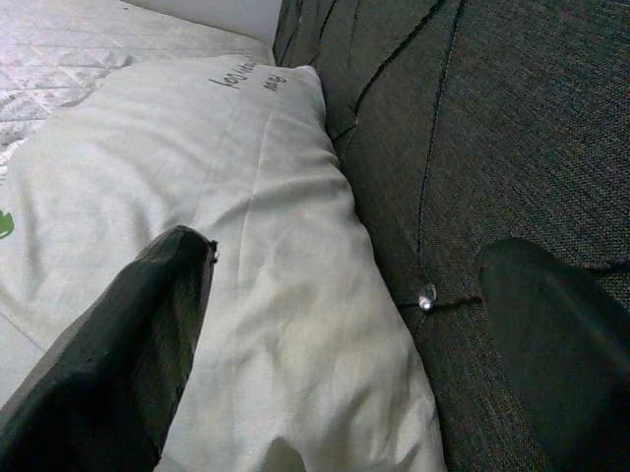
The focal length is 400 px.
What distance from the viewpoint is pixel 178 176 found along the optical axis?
27.8cm

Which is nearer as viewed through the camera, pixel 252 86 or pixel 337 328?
pixel 337 328

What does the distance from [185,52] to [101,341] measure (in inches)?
43.28

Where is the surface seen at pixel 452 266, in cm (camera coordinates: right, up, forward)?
(8.0, -2.0, 23.7)

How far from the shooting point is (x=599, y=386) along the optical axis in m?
0.06

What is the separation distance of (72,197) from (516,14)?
0.29 meters

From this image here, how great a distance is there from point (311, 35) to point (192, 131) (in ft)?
1.63

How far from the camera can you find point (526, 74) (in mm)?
205

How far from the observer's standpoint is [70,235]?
236 millimetres

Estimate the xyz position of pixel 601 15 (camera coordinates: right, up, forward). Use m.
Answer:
(0.121, 0.092, 0.171)

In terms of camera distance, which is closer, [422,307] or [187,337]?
[187,337]

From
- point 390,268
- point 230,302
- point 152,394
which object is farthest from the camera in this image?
point 390,268

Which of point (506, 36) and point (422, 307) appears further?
point (422, 307)

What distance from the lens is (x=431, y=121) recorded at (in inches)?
11.17

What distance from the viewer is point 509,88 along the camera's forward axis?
0.21 m

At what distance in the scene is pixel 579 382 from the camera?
0.220 feet

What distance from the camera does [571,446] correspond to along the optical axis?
7.0 centimetres

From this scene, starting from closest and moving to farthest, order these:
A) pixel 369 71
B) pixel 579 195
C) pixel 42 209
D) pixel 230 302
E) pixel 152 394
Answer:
1. pixel 152 394
2. pixel 579 195
3. pixel 230 302
4. pixel 42 209
5. pixel 369 71

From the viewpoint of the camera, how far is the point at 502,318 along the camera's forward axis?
9.1cm

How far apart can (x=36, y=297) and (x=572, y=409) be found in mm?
239

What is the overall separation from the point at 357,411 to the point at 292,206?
5.79 inches

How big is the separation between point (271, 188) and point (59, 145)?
0.17m

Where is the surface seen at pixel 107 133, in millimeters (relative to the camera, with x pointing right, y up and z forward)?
(-165, 79, 317)
